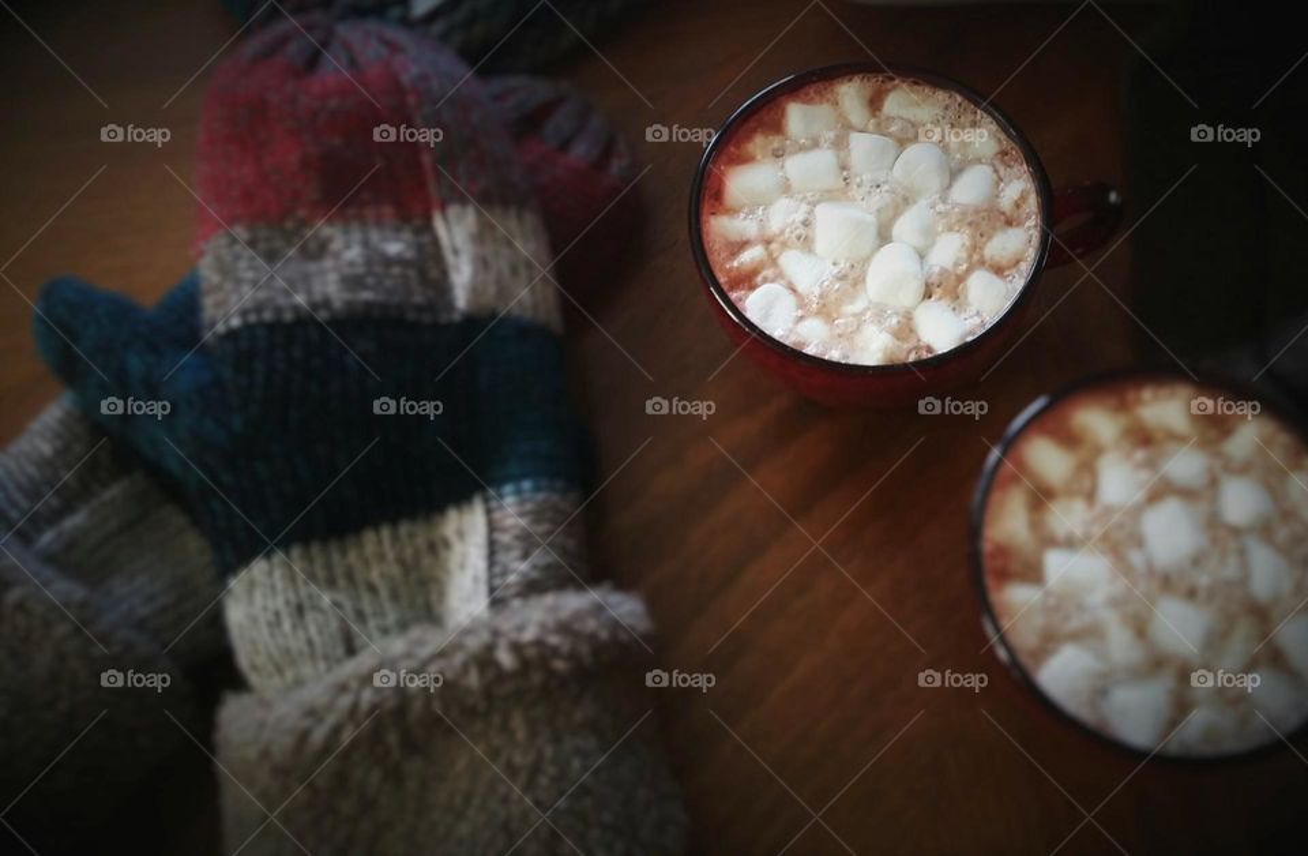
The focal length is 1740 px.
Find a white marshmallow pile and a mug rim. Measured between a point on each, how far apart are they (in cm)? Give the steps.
White marshmallow pile: at (875, 220), depth ~ 47.6 cm
Mug rim: at (891, 72), depth ~ 47.8 cm
Gap in the image plane ~ 4.1 cm
Depth gap = 47.8 - 47.6 = 0.2 cm
Straight-line distance = sqrt(gap in the image plane**2 + depth gap**2) = sqrt(4.1**2 + 0.2**2) = 4.1 cm
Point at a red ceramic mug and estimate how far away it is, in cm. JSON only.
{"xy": [936, 365], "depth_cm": 45.1}
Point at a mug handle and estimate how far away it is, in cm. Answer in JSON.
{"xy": [1094, 222], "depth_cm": 47.7}
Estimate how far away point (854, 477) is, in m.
0.508
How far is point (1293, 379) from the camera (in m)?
0.495
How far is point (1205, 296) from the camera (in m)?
0.516
